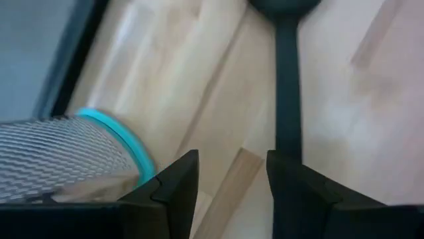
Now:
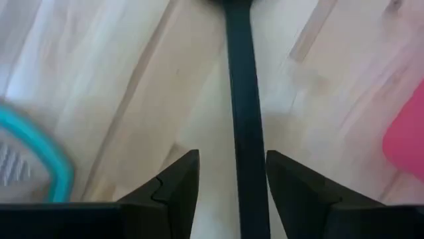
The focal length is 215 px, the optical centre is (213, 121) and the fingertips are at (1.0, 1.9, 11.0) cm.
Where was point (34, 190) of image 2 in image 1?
[126, 182]
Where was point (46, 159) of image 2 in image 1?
[136, 159]
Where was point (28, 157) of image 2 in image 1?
[126, 155]
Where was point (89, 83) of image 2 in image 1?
[171, 100]
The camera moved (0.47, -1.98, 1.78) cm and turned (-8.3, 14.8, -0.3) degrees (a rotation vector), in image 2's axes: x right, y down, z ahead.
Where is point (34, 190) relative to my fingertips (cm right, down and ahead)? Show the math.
Same point in image 1: (126, 182)
Lens distortion: small
With the camera's turn undone = (126, 182) rotated by (8.3, -14.8, 0.3) degrees = (56, 155)
Disparity in y = 155 - 190 = -35 px
Pixels from centre = 155 - 121 = 34 px
Depth = (focal length × move down - pixels from centre × move ahead) / disparity = (215 × (-1.98) - 34 × 1.78) / (-35) = (-425.7 - 60.52) / (-35) = -486.22 / (-35) = 13.9 cm
Right of the camera = (x - centre x) × depth / focal length = (34 - 213) × 13.9 / 215 = -11.6 cm
Down from the camera = (y - centre y) × depth / focal length = (190 - 121) × 13.9 / 215 = 4.5 cm
From the fingertips = (right, down, depth) - fingertips = (-11.6, 4.5, 13.9) - (1.0, 1.9, 11.0) = (-12.6, 2.6, 2.9) cm
Is that point where the fingertips would close? no
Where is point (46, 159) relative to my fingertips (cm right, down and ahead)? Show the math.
Same point in image 1: (136, 159)
Lens distortion: small
With the camera's turn undone = (136, 159) rotated by (8.3, -14.8, 0.3) degrees = (67, 130)
Disparity in y = 130 - 159 = -29 px
Pixels from centre = 130 - 121 = 9 px
Depth = (focal length × move down - pixels from centre × move ahead) / disparity = (215 × (-1.98) - 9 × 1.78) / (-29) = (-425.7 - 16.02) / (-29) = -441.72 / (-29) = 15.2 cm
Right of the camera ≈ -12.0 cm
Down from the camera ≈ 2.7 cm
From the fingertips = (right, down, depth) - fingertips = (-12.0, 2.7, 15.2) - (1.0, 1.9, 11.0) = (-13.0, 0.8, 4.2) cm
Is that point where the fingertips would close? no
